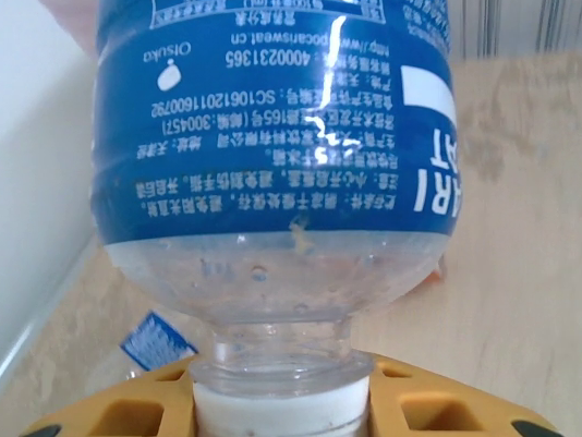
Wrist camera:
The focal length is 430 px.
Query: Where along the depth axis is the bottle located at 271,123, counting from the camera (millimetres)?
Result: Around 57 mm.
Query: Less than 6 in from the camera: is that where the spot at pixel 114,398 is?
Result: yes
